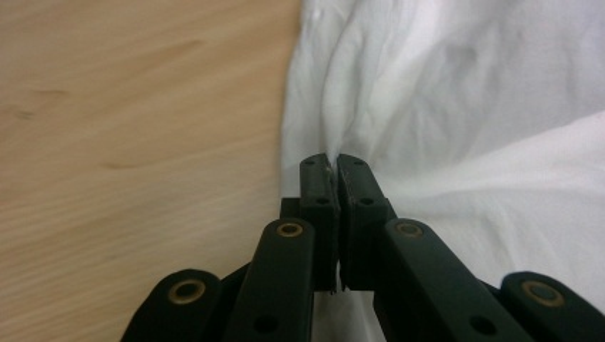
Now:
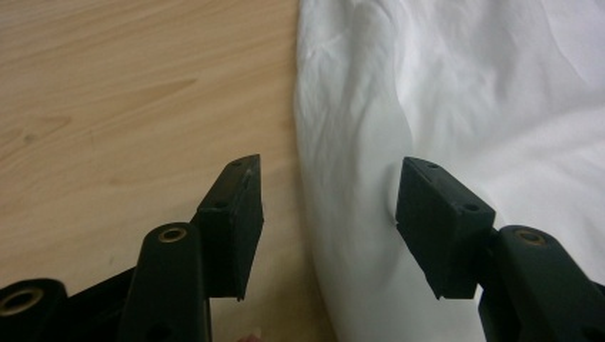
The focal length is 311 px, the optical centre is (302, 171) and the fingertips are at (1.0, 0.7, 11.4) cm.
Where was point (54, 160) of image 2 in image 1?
[49, 140]
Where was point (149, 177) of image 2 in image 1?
[148, 159]
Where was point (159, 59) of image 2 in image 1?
[159, 16]
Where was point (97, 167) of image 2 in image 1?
[94, 148]
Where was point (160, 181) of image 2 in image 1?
[160, 165]
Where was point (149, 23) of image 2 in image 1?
out of view
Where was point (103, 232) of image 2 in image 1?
[101, 224]
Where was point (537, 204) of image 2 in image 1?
out of view
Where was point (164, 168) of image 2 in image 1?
[164, 149]
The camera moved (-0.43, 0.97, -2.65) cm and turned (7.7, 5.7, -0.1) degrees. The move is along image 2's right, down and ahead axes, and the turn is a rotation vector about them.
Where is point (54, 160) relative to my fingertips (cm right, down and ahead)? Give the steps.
In image 1: (49, 140)
Lens distortion: small
Corrected for the turn = (49, 140) rotated by (-7.7, -5.7, 0.1) degrees = (-6, 180)
Shift in x = -6 - 54 = -60 px
Pixels from centre = -6 - 302 = -308 px
Depth = (focal length * move right - pixels from centre * move ahead) / shift = (311 * (-0.43) - (-308) * (-2.65)) / (-60) = (-133.73 - 816.2) / (-60) = -949.93 / (-60) = 15.8 cm
Right of the camera: about -12.8 cm
Down from the camera: about -0.6 cm
From the fingertips = (right, down, depth) - fingertips = (-12.8, -0.6, 15.8) - (1.0, 0.7, 11.4) = (-13.8, -1.3, 4.4) cm
Would the fingertips close on that exact spot? no
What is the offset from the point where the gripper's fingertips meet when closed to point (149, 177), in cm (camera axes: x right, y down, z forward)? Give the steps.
In image 1: (148, 159)
Lens distortion: small
Corrected for the turn = (148, 159) rotated by (-7.7, -5.7, 0.1) degrees = (107, 201)
Shift in x = 107 - 149 = -42 px
Pixels from centre = 107 - 302 = -195 px
Depth = (focal length * move right - pixels from centre * move ahead) / shift = (311 * (-0.43) - (-195) * (-2.65)) / (-42) = (-133.73 - 516.75) / (-42) = -650.48 / (-42) = 15.5 cm
Right of the camera = (x - centre x) * depth / focal length = (149 - 302) * 15.5 / 311 = -7.6 cm
Down from the camera = (y - centre y) * depth / focal length = (177 - 171) * 15.5 / 311 = 0.3 cm
From the fingertips = (right, down, depth) - fingertips = (-7.6, 0.3, 15.5) - (1.0, 0.7, 11.4) = (-8.6, -0.4, 4.1) cm
Would the fingertips close on that exact spot? no
